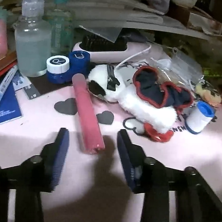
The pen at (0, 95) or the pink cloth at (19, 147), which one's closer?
pink cloth
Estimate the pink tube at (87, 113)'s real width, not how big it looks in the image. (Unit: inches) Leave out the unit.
0.7
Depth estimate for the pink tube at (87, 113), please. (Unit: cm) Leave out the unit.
13.8
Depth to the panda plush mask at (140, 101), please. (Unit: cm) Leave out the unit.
14.2
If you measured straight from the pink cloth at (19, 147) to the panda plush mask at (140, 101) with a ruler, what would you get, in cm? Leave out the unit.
12.4
